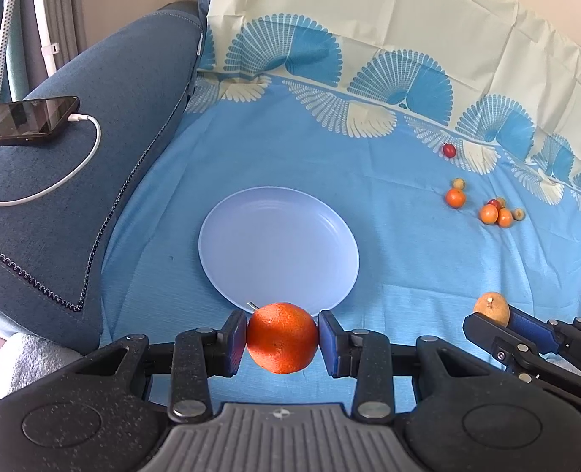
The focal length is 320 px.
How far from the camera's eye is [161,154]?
17.45 inches

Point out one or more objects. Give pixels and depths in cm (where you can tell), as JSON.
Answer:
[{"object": "phone", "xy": [23, 120]}, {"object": "pear", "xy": [492, 307], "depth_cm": 16.2}, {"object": "pale blue plate", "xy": [246, 255], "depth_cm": 37.7}]

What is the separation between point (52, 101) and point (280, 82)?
0.47 metres

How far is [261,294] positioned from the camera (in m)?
0.35

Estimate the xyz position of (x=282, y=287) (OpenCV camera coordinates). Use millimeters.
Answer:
(-10, 59, 361)

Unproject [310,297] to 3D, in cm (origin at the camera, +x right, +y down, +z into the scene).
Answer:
(2.3, 7.1, 35.9)

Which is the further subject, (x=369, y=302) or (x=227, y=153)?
(x=227, y=153)

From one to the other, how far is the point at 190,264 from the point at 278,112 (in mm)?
355

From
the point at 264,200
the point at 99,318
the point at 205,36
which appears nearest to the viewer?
the point at 99,318

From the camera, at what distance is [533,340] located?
146mm

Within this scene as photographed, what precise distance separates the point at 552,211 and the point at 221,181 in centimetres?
80.3

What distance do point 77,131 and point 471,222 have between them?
0.61m

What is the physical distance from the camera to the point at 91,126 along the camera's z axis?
27.5 centimetres

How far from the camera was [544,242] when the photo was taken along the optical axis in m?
0.53

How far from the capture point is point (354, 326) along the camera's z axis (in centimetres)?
35.1

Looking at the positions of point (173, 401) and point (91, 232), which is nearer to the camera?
point (173, 401)

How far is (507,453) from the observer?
3.8cm

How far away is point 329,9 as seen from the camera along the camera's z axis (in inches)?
20.87
